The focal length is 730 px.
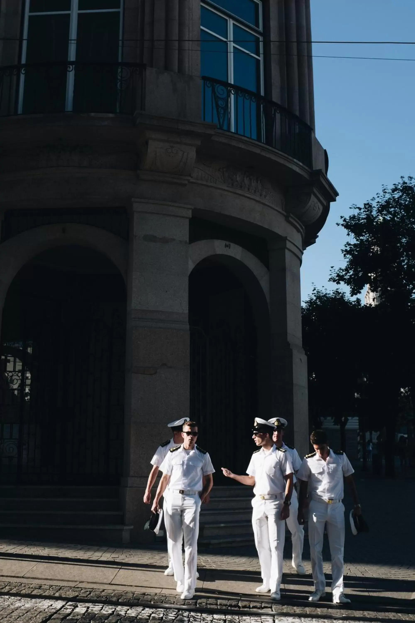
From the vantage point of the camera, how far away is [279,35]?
48.5ft

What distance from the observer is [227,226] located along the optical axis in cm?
1340

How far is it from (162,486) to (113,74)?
7.46 meters

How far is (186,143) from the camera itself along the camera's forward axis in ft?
38.2

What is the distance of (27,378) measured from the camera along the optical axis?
13.6m

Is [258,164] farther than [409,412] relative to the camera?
No

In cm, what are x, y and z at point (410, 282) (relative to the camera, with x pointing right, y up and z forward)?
(841, 121, 3033)

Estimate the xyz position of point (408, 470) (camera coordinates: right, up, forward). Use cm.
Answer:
(1024, -809, 3731)

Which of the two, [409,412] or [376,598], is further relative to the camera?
[409,412]

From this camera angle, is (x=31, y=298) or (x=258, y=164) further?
(x=31, y=298)

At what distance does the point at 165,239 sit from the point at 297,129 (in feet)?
13.5

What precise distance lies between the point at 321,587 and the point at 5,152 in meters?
8.43

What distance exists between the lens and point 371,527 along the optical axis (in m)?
13.3

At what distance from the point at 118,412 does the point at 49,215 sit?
4854 mm

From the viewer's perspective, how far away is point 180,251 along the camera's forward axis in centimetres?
1191

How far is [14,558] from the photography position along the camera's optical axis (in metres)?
8.73

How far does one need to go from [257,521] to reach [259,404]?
20.2ft

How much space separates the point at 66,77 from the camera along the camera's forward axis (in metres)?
12.5

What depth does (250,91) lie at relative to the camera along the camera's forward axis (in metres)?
13.4

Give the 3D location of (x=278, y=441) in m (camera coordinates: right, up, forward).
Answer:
(0.88, -1.61, 9.04)

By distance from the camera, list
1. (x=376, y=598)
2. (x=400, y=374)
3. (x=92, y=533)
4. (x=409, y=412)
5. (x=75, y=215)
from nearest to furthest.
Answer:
1. (x=376, y=598)
2. (x=92, y=533)
3. (x=75, y=215)
4. (x=400, y=374)
5. (x=409, y=412)

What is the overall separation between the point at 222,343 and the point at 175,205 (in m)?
2.87

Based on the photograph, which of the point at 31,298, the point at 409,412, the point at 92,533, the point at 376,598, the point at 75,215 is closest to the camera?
the point at 376,598
